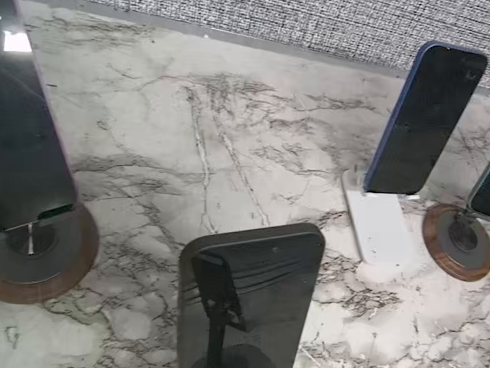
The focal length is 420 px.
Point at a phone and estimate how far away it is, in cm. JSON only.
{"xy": [449, 68], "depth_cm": 36.0}
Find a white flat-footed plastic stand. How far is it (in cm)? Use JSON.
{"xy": [378, 221], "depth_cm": 46.1}
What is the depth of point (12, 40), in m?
0.24
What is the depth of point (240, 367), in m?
0.24
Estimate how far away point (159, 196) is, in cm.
39.5
